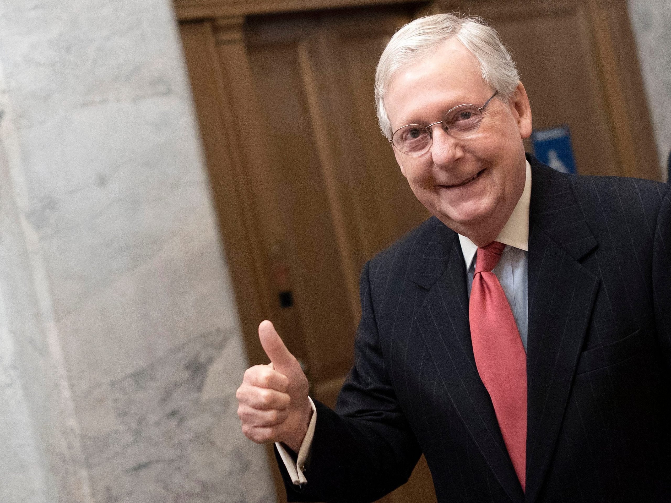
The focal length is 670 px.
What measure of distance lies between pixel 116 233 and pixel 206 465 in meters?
0.83

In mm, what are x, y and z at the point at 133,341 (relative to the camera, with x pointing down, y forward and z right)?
(293, 2172, -657)

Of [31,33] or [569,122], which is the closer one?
[31,33]

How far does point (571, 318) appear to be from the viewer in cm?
120

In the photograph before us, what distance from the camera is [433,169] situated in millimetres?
1261

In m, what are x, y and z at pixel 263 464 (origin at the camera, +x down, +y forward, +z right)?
(0.75, 2.33, -0.25)

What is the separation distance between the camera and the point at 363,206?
2982 mm

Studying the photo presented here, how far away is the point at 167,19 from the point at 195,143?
43cm

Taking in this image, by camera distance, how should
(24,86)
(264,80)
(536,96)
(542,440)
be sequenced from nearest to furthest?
(542,440), (24,86), (264,80), (536,96)

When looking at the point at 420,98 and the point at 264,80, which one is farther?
the point at 264,80

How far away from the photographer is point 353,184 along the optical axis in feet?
9.72

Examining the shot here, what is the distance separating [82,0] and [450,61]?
1.44m

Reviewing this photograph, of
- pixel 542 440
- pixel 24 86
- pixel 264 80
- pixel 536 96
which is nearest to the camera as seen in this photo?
pixel 542 440

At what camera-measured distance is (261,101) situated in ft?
9.16

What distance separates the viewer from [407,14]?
314 cm

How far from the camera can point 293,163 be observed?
284 cm

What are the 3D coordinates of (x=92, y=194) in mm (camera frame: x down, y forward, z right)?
(-183, 2131, -776)

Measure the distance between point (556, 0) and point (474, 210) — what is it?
271cm

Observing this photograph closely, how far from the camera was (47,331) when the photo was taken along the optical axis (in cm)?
211

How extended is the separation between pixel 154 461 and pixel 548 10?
2.86 m

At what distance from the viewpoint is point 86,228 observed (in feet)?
6.95

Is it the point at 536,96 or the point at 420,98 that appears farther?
the point at 536,96

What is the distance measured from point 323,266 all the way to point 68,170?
3.77 feet
